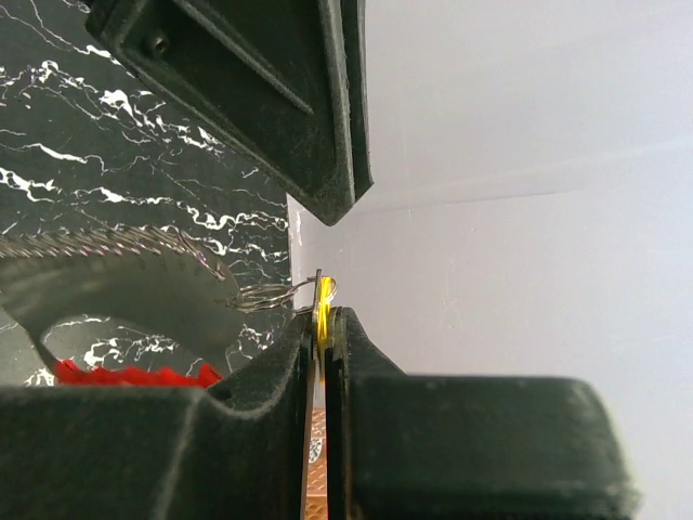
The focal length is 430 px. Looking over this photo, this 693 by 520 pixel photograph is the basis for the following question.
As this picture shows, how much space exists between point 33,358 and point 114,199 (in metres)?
0.197

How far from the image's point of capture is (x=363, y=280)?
2.574 ft

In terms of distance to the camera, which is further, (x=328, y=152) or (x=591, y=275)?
(x=591, y=275)

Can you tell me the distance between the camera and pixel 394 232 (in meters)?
0.761

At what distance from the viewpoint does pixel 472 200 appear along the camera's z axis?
0.701 metres

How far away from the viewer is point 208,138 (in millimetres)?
659

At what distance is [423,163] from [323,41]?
64.8cm

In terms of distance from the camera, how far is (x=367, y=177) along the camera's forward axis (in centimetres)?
15.8

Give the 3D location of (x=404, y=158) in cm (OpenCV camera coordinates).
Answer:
(10.1, -18.7, 75.6)

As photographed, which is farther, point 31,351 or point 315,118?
point 31,351

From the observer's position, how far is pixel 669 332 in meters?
0.575

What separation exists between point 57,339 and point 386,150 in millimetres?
575

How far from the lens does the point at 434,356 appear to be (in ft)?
2.365

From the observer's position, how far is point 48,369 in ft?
1.408

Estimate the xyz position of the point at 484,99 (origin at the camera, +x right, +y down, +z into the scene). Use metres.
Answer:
(0.226, -0.271, 0.696)

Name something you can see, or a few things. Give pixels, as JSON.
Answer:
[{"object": "yellow key", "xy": [322, 312]}]

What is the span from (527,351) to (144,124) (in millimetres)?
642

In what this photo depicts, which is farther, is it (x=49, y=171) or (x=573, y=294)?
(x=573, y=294)
